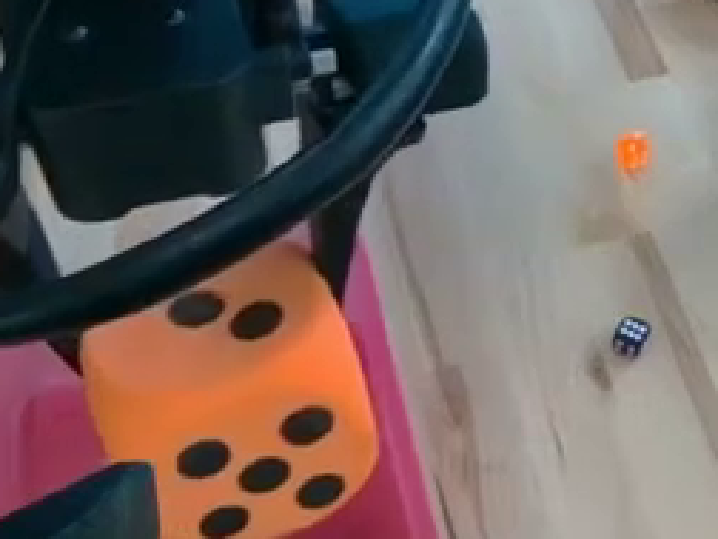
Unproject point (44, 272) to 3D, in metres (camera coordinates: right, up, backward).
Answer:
(-0.093, -0.001, -0.285)

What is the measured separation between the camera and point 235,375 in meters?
0.27

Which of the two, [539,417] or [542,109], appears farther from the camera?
[542,109]

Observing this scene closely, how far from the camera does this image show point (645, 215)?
459 millimetres

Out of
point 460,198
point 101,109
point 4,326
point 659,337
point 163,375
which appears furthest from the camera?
point 460,198

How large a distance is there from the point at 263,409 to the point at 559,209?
0.792ft

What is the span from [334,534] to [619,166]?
9.31 inches

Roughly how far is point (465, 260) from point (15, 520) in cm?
38.0

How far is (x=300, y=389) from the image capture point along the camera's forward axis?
27.6 centimetres

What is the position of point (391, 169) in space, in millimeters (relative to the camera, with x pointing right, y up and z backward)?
(18, 51, -494)

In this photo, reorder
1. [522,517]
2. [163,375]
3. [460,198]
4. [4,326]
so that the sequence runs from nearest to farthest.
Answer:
[4,326] < [163,375] < [522,517] < [460,198]

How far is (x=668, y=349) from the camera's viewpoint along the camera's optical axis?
1.365 ft

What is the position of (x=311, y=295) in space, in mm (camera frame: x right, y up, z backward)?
(-14, -8, -288)

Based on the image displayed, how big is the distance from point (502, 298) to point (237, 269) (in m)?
0.18

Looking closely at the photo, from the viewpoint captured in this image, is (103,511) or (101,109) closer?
(103,511)

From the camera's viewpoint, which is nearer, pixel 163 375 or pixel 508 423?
pixel 163 375

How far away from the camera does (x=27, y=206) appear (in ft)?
0.89

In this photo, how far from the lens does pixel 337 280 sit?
30.1 cm

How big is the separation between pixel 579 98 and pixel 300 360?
294mm

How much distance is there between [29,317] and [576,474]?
28.8 cm

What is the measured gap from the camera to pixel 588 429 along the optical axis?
400mm

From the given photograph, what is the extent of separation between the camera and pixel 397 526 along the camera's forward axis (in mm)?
388

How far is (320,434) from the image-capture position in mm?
289
